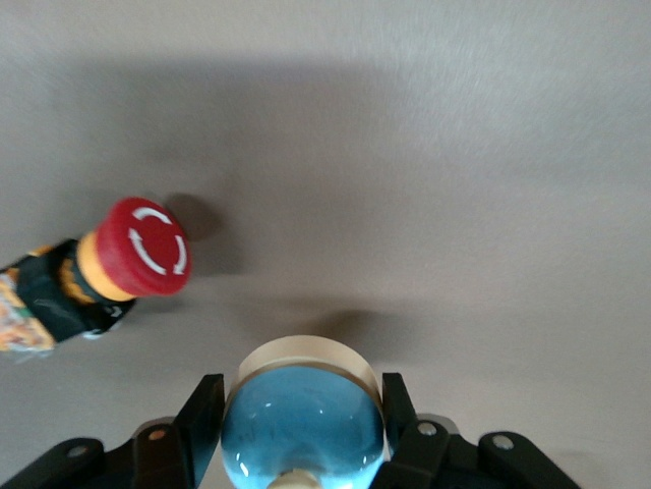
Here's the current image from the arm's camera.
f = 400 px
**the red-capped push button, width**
0.034 metres.

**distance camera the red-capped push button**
0.136 metres.

